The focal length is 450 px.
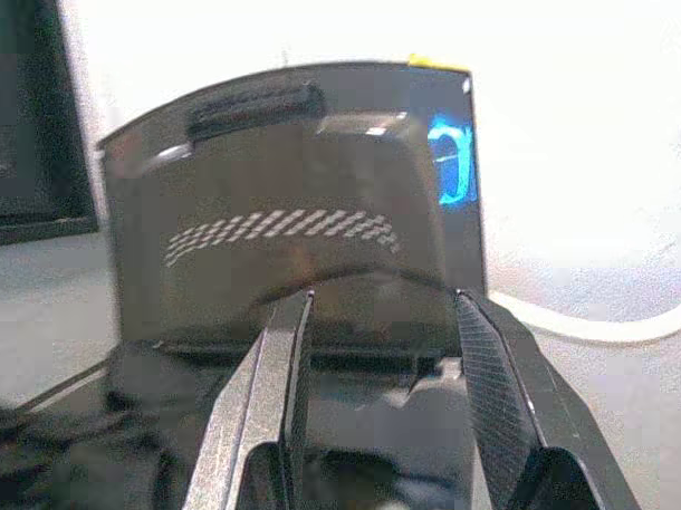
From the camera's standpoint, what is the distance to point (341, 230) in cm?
43.8

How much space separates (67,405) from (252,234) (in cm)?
25.3

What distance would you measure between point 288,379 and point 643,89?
1.851 ft

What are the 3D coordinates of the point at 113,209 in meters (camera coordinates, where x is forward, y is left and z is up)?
(0.544, 0.275, 0.055)

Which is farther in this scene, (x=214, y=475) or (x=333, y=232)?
(x=333, y=232)

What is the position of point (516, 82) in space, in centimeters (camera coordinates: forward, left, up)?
(52.9, -20.8, 20.5)

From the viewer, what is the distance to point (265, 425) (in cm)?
7.1

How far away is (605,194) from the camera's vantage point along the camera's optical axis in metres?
0.506

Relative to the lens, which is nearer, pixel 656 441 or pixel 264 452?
pixel 264 452

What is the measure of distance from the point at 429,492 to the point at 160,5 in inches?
29.67

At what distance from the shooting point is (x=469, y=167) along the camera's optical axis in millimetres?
392

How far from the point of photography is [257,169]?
18.25 inches

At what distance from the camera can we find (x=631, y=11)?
0.484 meters

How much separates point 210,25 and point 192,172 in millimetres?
304

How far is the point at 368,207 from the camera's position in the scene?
42.3cm

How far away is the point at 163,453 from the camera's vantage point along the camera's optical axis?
27.8 centimetres

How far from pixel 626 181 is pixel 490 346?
1.669 feet

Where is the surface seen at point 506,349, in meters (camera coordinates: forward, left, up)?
(0.083, -0.030, -0.017)

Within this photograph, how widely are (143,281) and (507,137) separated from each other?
18.39 inches

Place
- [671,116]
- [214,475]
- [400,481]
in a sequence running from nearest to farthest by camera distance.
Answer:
[214,475], [400,481], [671,116]

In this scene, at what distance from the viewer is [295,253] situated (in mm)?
460

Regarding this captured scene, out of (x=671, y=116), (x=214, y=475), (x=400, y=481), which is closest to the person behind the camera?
(x=214, y=475)

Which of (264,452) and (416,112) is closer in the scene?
(264,452)
